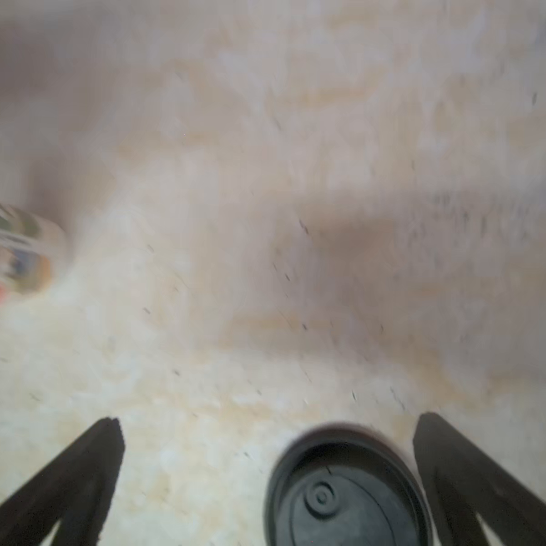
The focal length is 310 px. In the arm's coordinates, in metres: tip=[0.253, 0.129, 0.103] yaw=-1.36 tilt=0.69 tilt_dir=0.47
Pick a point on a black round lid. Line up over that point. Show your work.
Black round lid: pixel (342, 497)
Where the gripper would land: (298, 390)
Gap right in the picture ≈ 0.023 m
Gap up in the picture ≈ -0.048 m
Picture right, in the arm's axes = (cos(yaw), sin(yaw)) = (cos(-1.36), sin(-1.36)) = (0.209, -0.978)
Picture up, in the arm's axes = (-sin(yaw), cos(yaw)) = (0.978, 0.209)
Move = gap right × picture right + gap up × picture up = 0.023 × (0.209, -0.978) + (-0.048) × (0.978, 0.209) = (-0.042, -0.033) m
New position = tip + move = (0.253, 0.129) + (-0.042, -0.033) = (0.211, 0.096) m
Length of the move = √((-0.042)² + (-0.033)²) = 0.053 m
Lined up to begin with (within 0.02 m)? 0.053 ≥ 0.02, so no
